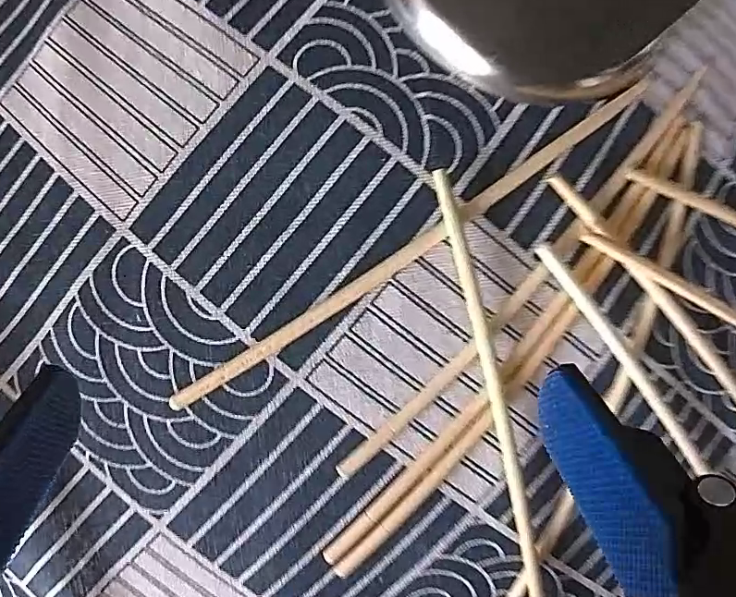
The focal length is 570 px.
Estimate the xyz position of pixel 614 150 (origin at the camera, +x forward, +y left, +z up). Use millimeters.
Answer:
(179, -87, 48)

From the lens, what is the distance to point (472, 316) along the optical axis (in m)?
0.173

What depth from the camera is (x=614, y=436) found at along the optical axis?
0.089m

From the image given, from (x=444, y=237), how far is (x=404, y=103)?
46 millimetres

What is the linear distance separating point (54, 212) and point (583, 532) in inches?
8.58

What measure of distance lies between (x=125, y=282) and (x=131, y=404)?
4.1 centimetres

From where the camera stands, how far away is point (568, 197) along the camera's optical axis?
0.579 ft

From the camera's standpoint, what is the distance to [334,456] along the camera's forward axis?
178 millimetres

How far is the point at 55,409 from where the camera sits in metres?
0.093

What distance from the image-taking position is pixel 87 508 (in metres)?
0.175

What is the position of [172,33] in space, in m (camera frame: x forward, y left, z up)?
(0.172, 0.067, 0.091)

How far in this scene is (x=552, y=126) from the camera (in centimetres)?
17.8

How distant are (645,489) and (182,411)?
14.3 cm

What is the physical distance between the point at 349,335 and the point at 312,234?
1.32 inches

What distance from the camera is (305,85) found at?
6.87 inches

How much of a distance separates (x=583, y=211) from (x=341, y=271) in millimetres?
82

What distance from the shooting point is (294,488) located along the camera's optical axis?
0.585ft

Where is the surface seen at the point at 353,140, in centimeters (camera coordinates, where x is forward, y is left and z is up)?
(17.5, 0.4, 5.0)
